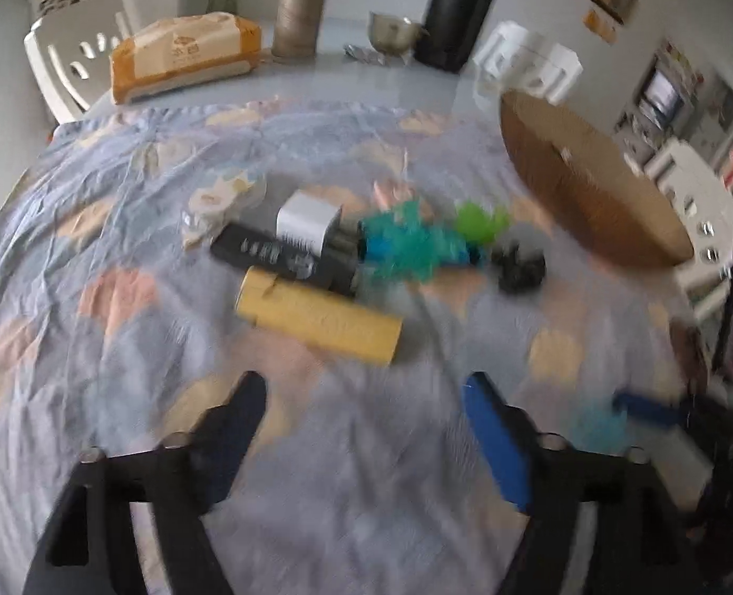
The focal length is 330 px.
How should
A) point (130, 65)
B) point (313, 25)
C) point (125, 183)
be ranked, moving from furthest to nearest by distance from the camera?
1. point (313, 25)
2. point (130, 65)
3. point (125, 183)

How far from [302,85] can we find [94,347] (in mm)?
355

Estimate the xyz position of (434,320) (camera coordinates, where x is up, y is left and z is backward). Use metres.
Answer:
(-0.013, -0.037, -0.176)

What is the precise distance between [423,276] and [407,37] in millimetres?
564

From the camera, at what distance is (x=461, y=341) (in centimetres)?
17.2

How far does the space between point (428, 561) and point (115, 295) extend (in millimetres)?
202

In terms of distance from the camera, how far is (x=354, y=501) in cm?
11.6

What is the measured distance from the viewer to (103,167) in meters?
0.186

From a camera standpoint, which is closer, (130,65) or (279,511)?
(279,511)

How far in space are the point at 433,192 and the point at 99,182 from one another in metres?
0.270

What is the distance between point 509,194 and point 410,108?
0.554 ft

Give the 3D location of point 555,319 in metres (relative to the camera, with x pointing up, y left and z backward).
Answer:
(-0.016, -0.131, -0.197)

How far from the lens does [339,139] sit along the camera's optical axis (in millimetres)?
258

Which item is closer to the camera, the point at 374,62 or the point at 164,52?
the point at 164,52

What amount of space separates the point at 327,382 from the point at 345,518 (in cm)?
6.3

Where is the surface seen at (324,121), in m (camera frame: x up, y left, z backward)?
(0.166, 0.039, -0.272)

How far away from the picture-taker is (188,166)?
20.1cm

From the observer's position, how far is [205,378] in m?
0.130

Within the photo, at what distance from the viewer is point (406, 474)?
0.414 ft

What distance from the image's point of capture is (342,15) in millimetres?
696

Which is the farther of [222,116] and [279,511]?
[222,116]

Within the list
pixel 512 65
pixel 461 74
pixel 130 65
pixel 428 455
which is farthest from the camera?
pixel 512 65

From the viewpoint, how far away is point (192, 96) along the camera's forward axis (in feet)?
0.899
